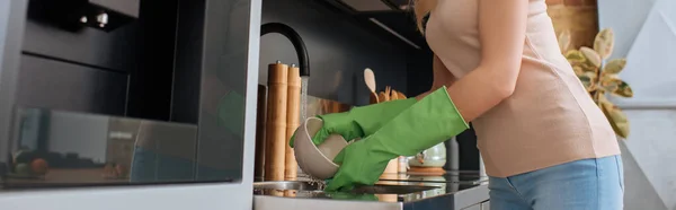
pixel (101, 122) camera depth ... 1.20 m
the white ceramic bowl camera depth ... 1.58 m
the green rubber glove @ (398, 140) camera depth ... 1.52 m
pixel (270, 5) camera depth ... 2.32 m
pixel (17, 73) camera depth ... 1.15 m
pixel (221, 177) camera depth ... 1.35 m
